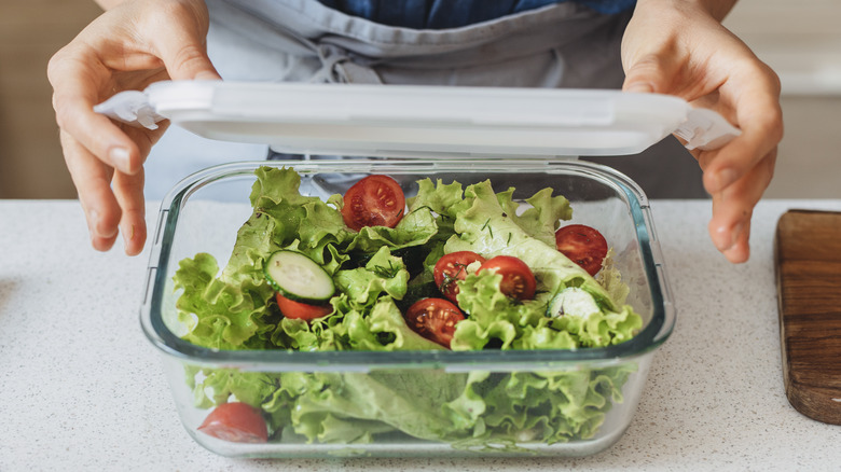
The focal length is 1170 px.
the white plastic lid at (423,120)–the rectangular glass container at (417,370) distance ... 99 mm
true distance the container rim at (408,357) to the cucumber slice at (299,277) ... 82 mm
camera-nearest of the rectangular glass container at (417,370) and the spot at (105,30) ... the rectangular glass container at (417,370)
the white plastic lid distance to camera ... 460 mm
